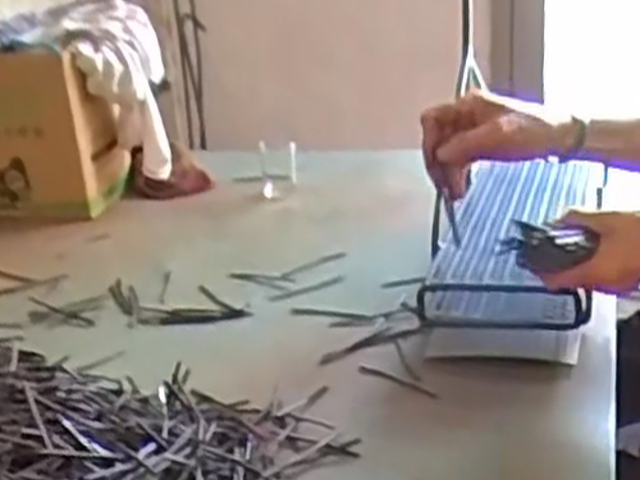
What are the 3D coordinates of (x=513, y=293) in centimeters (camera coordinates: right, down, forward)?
(17.8, 5.0, 91.7)

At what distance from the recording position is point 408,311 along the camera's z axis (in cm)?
109.9

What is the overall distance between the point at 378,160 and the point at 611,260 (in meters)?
0.848

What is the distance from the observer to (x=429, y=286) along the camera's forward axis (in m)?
0.959

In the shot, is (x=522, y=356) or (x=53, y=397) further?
(x=522, y=356)

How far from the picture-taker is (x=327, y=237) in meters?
1.309

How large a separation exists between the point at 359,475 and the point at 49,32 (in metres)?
0.936

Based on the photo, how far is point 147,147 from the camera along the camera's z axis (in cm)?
157.5

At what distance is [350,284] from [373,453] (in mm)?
380

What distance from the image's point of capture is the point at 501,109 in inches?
38.96

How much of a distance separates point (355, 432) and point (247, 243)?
22.52 inches

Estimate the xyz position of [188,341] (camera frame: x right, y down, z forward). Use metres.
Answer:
(-0.143, 0.110, 1.082)

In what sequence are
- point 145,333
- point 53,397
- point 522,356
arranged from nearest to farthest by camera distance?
1. point 53,397
2. point 522,356
3. point 145,333

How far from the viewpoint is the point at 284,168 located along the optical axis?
63.64 inches

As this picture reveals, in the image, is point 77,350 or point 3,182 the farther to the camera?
point 3,182

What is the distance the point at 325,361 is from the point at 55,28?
0.752 metres

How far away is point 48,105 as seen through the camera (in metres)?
1.464

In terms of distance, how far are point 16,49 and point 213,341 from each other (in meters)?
0.615

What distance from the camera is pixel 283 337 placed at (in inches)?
42.18

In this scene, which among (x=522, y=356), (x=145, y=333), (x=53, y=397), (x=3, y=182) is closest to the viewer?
(x=53, y=397)

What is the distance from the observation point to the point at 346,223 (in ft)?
4.476

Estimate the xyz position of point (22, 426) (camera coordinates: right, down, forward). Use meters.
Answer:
(-0.230, 0.144, 0.763)

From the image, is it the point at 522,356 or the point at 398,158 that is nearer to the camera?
the point at 522,356
